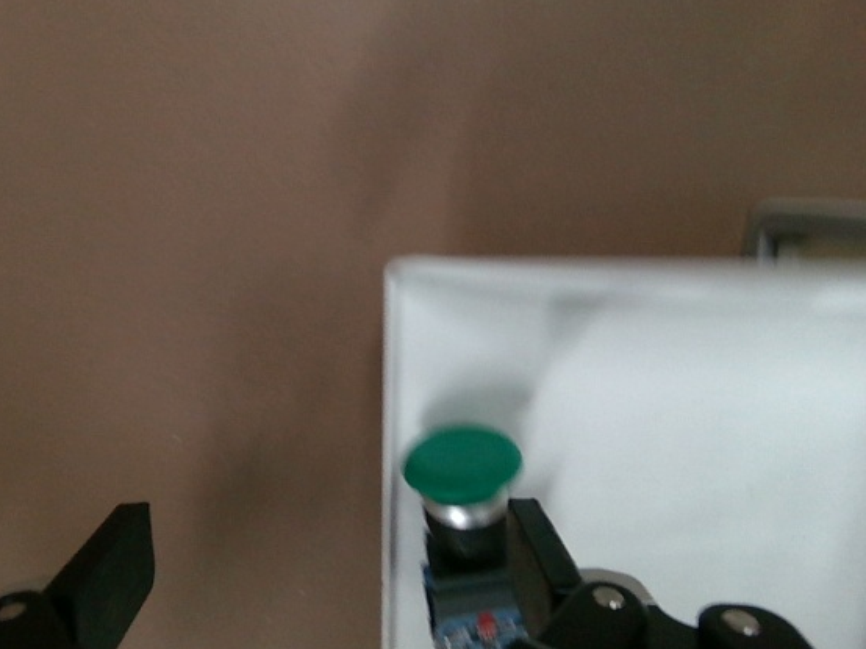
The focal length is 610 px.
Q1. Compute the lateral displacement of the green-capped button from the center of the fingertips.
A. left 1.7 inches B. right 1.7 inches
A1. B

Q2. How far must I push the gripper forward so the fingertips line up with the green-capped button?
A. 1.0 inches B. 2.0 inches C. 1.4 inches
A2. B

